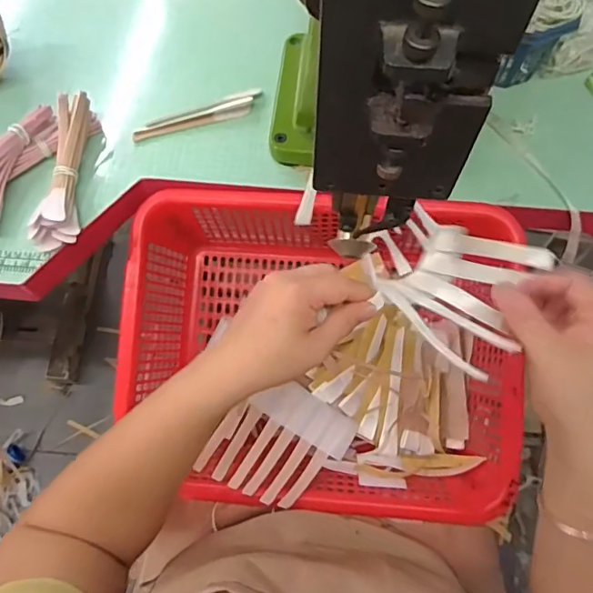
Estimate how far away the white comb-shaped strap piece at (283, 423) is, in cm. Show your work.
Edge pixels: (307, 390), (241, 493)
Actual span ~ 14.2 cm
Apparent span = sqrt((307 - 241)**2 + (493 - 390)**2) = 122 px
Focal length ~ 510 px
Depth = focal length * actual span / apparent span = 510 * 14.2 / 122 = 59.4 cm
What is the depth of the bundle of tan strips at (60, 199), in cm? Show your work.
Edge pixels: (65, 94), (50, 251)
Actual span ~ 16.7 cm
Apparent span = sqrt((65 - 50)**2 + (251 - 94)**2) = 158 px
Depth = focal length * actual span / apparent span = 510 * 16.7 / 158 = 53.9 cm
